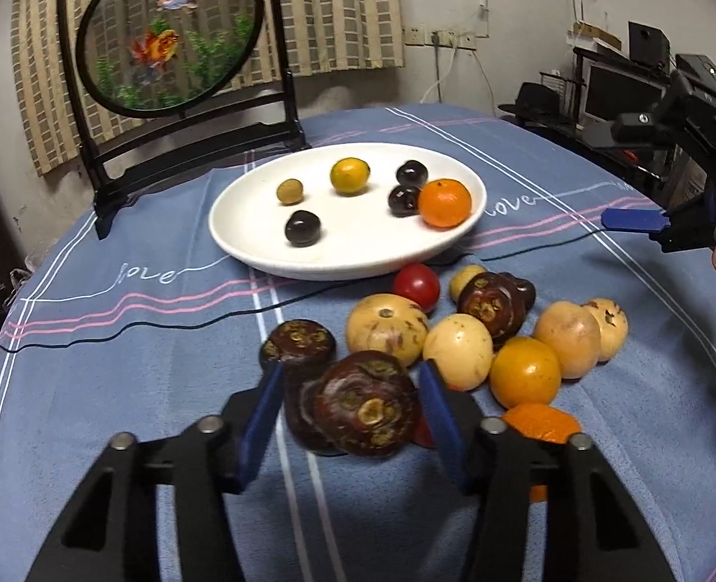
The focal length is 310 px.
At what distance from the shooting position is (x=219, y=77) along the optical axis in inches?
13.81

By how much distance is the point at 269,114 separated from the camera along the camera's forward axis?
0.96 m

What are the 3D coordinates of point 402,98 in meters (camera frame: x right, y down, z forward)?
(0.177, -0.750, 1.044)

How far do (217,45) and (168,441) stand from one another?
0.50m

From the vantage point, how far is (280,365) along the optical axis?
0.366 ft

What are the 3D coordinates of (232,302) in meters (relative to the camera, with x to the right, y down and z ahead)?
(-0.092, 0.009, 0.215)

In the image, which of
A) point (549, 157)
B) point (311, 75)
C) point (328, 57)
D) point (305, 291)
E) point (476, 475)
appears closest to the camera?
point (476, 475)

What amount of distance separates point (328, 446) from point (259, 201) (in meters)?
0.27

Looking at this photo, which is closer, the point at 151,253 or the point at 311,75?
the point at 151,253

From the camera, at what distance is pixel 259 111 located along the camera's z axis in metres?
0.94

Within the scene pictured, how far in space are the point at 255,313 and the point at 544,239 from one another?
0.817ft

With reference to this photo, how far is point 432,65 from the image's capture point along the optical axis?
978 millimetres

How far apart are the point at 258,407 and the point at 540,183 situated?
1.230 feet

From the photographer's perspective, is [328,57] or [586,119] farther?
[586,119]

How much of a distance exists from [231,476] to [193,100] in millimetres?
490

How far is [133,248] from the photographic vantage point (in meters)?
0.28

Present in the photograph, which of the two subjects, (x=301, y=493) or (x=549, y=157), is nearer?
(x=301, y=493)

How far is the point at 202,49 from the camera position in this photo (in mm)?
309

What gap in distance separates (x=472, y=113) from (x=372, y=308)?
1.921 feet

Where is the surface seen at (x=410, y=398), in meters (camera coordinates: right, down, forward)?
(0.021, 0.042, 0.116)

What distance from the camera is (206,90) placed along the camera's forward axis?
35.2cm

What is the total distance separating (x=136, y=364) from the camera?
0.561 feet

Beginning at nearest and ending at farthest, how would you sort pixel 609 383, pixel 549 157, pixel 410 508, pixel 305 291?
pixel 410 508 < pixel 609 383 < pixel 305 291 < pixel 549 157
